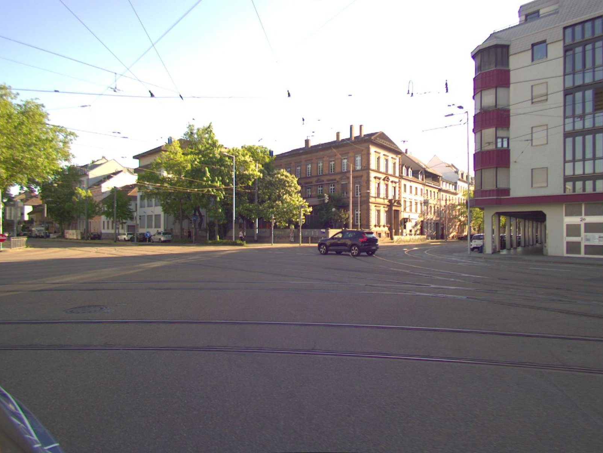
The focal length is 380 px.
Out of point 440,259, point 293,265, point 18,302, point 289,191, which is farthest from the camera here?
point 289,191

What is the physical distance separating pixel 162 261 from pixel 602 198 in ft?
82.6

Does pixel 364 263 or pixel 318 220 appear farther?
pixel 318 220

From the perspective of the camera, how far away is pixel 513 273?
12680 millimetres

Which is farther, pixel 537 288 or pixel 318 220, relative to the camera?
pixel 318 220

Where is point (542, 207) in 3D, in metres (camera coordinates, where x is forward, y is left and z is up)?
(24.17, -15.98, 1.20)

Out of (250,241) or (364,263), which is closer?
(364,263)

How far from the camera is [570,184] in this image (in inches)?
973

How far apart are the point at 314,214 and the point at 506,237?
36.2 meters

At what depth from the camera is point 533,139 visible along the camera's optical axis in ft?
80.8

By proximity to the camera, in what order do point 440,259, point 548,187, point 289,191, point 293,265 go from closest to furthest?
point 293,265 < point 440,259 < point 548,187 < point 289,191

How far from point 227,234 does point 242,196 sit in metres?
8.41

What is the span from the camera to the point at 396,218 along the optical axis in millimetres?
64810

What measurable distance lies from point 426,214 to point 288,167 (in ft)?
98.6

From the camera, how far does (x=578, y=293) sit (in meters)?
8.56

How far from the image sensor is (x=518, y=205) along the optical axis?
25.3 meters

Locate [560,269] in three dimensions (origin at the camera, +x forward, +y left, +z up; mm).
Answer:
(14111, -10056, -1630)

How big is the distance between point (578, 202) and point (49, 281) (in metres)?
27.3

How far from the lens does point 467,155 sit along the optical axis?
26.4m

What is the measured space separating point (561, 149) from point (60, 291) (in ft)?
89.6

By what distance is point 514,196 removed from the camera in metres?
24.5

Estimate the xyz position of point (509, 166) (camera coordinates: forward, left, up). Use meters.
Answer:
(25.65, -14.59, 4.09)

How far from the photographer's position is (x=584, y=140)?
2262 centimetres
